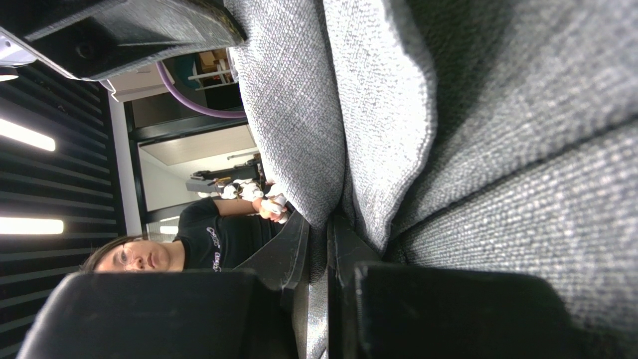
Query: Depth to the napkin at [486, 112], please. Use centimeters.
Result: around 6 centimeters
Query: Depth to pixel [159, 167], please. Use centimeters.
Result: around 426 centimeters
Query: Depth to pixel [43, 121], please. Use centimeters.
Result: around 251 centimeters
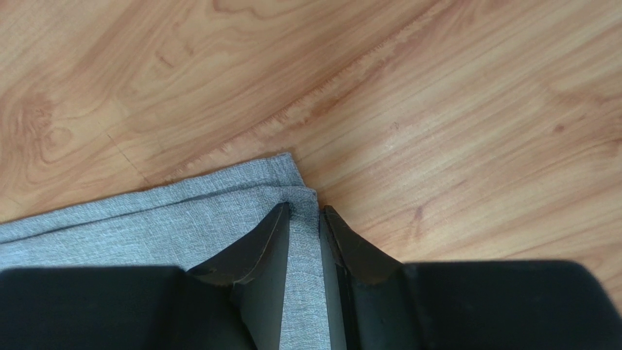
Query: Depth to the napkin at [182, 218], please. Use centimeters.
Result: around 16 centimeters
Query: Depth to pixel [359, 24], please. Use centimeters.
Result: around 12 centimeters
Query: Depth to pixel [316, 39], please. Use centimeters.
Result: around 13 centimeters
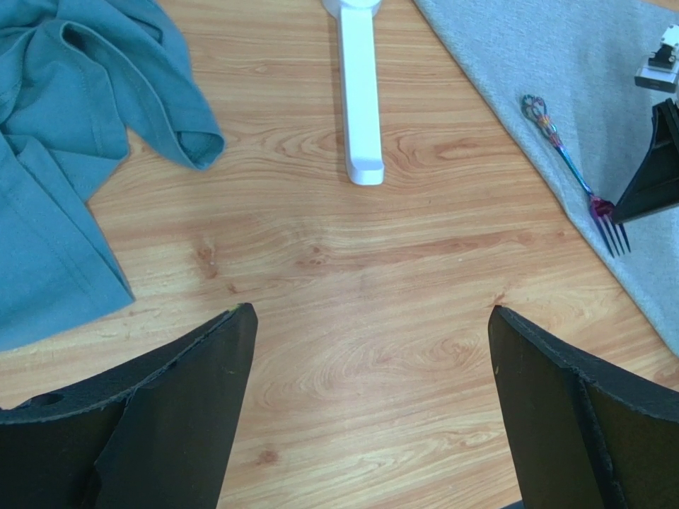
Query: Depth to pixel [238, 313], please. Use centimeters.
Result: around 14 centimeters
Query: Depth to pixel [508, 33], please. Use centimeters.
Result: around 49 centimeters
Query: Depth to pixel [574, 176], please. Use centimeters.
Result: around 50 centimeters
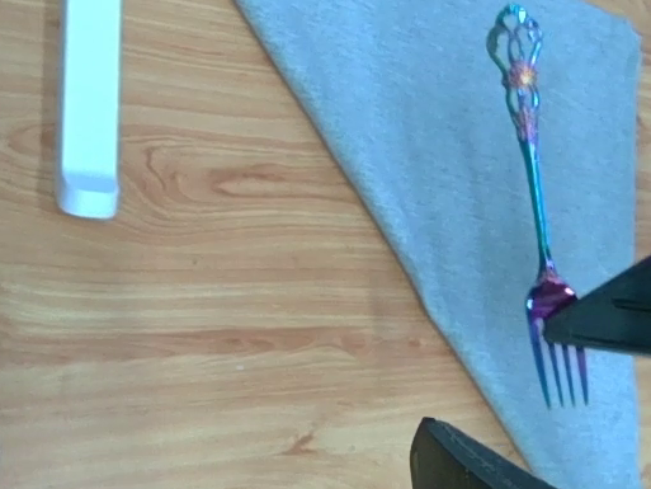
Query: Depth to pixel [542, 305], please. Use centimeters.
Result: around 45 centimeters
Query: Depth to the napkin at [392, 97], please. Use centimeters.
Result: around 58 centimeters
Query: Depth to pixel [520, 333], please. Use centimeters.
Result: around 60 centimeters
